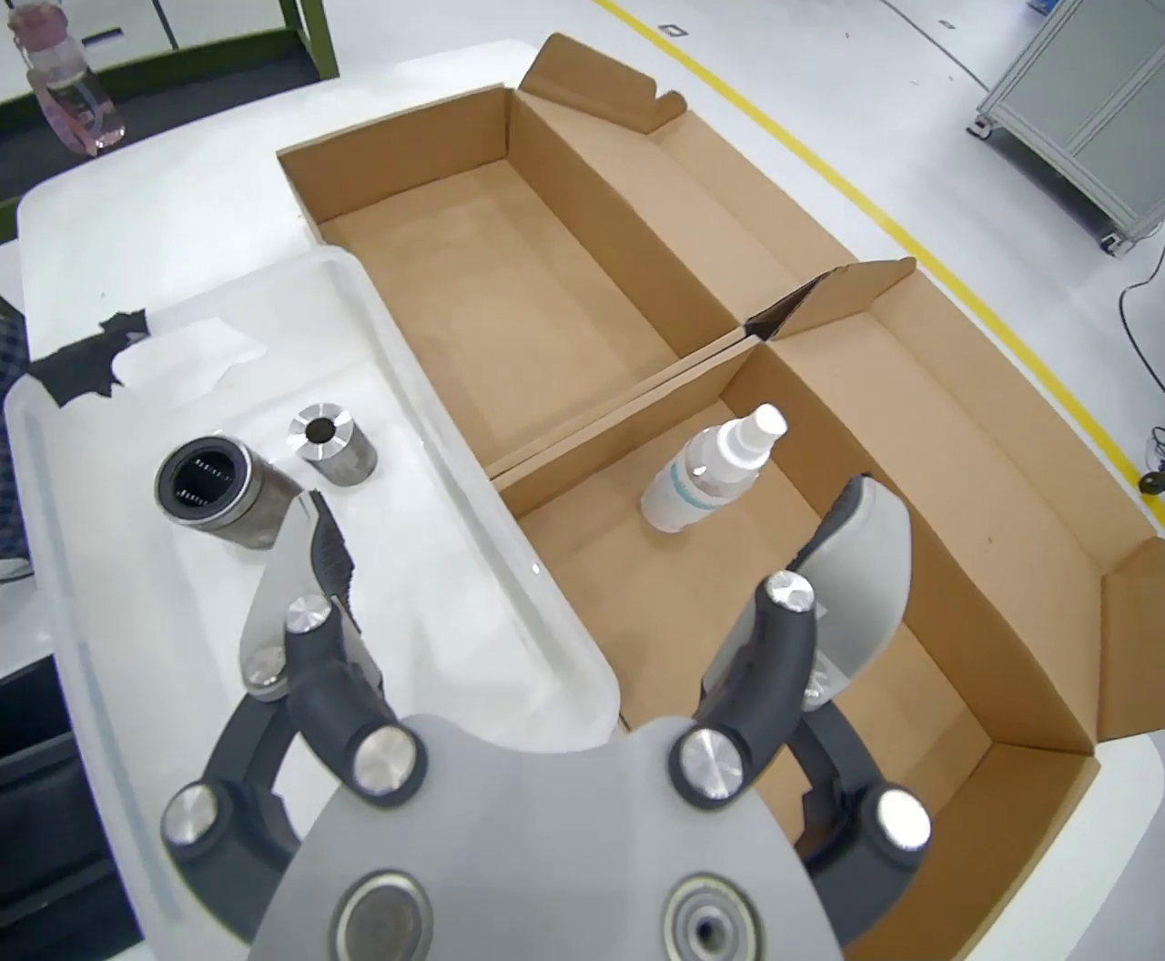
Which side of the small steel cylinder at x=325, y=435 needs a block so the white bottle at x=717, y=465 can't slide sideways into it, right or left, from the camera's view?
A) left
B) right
B

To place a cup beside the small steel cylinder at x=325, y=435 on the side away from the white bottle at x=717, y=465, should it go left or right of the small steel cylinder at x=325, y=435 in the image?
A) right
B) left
B

